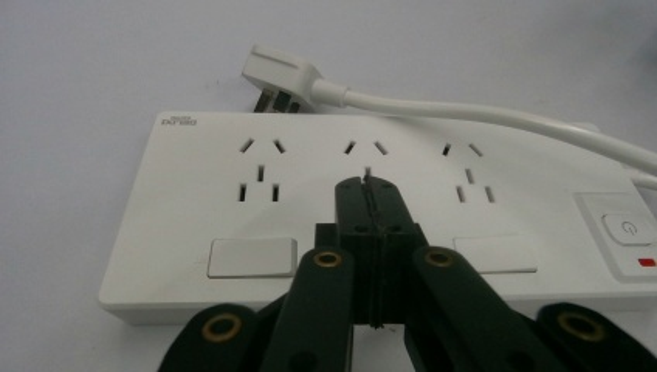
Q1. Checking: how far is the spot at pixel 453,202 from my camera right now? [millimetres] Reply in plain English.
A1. The distance from the camera to the spot at pixel 453,202 is 136 mm.

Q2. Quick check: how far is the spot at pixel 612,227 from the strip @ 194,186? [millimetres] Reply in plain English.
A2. distance from the spot at pixel 612,227 to the strip @ 194,186 is roughly 166 mm

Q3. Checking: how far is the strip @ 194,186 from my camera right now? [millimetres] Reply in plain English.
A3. The distance between the lens and the strip @ 194,186 is 130 mm.

